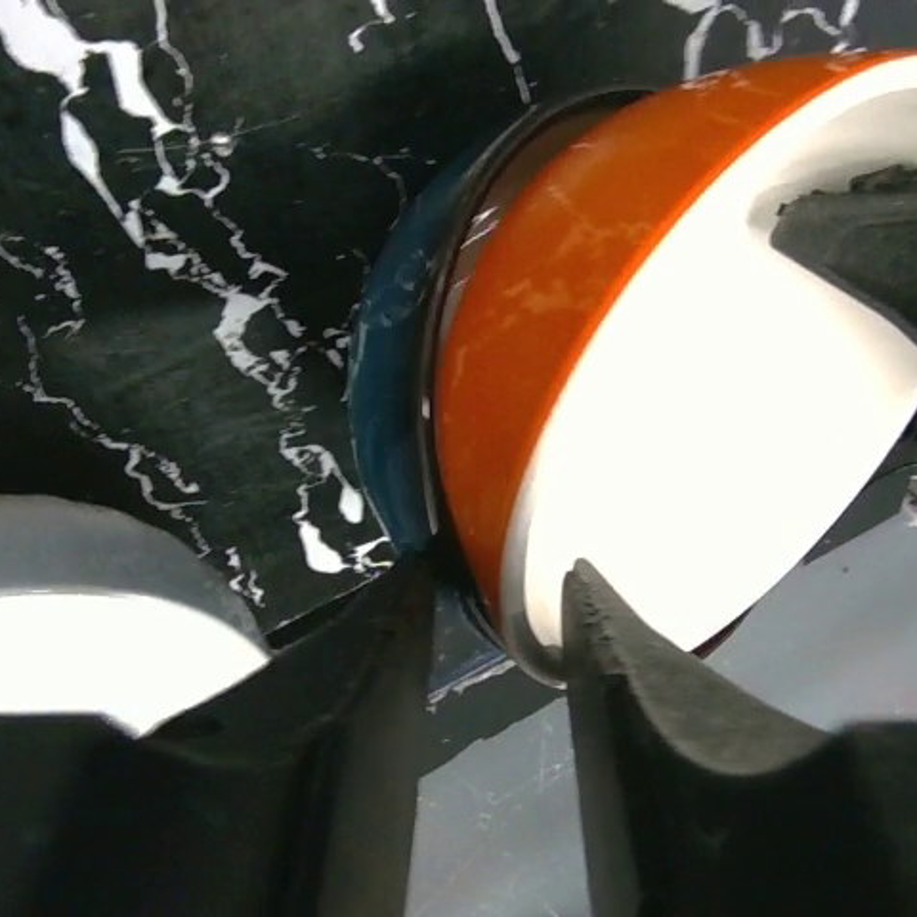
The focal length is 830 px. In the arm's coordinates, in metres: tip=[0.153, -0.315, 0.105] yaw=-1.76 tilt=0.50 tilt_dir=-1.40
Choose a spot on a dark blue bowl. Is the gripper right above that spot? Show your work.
Dark blue bowl: at (390, 383)
Where the gripper would land: (335, 332)
Gap right in the image ≈ -0.008 m (as if seen from straight overhead; perspective puts the point's pixel right of the landing spot)
Gap up in the image ≈ 0.027 m (as if seen from straight overhead; perspective puts the point's pixel below the landing spot)
Image right, in the arm's axes = (cos(yaw), sin(yaw)) = (cos(-1.76), sin(-1.76)) = (-0.188, -0.982)
Image up, in the arm's axes = (-sin(yaw), cos(yaw)) = (0.982, -0.188)
Move = gap right × image right + gap up × image up = -0.008 × (-0.188, -0.982) + 0.027 × (0.982, -0.188) = (0.028, 0.003) m
New position = tip + move = (0.153, -0.315) + (0.028, 0.003) = (0.181, -0.312) m
Distance to move = √(0.028² + 0.003²) = 0.028 m
Lined up (within 0.02 m)? 0.028 ≥ 0.02, so no
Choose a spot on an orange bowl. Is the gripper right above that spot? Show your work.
Orange bowl: at (572, 327)
Where the gripper would land: (335, 332)
Gap right in the image ≈ 0.006 m
Gap up in the image ≈ 0.053 m
Image right, in the arm's axes = (cos(yaw), sin(yaw)) = (cos(-1.76), sin(-1.76)) = (-0.188, -0.982)
Image up, in the arm's axes = (-sin(yaw), cos(yaw)) = (0.982, -0.188)
Move = gap right × image right + gap up × image up = 0.006 × (-0.188, -0.982) + 0.053 × (0.982, -0.188) = (0.051, -0.016) m
New position = tip + move = (0.153, -0.315) + (0.051, -0.016) = (0.204, -0.331) m
Distance to move = √(0.051² + (-0.016)²) = 0.053 m
Lined up (within 0.02 m)? 0.053 ≥ 0.02, so no
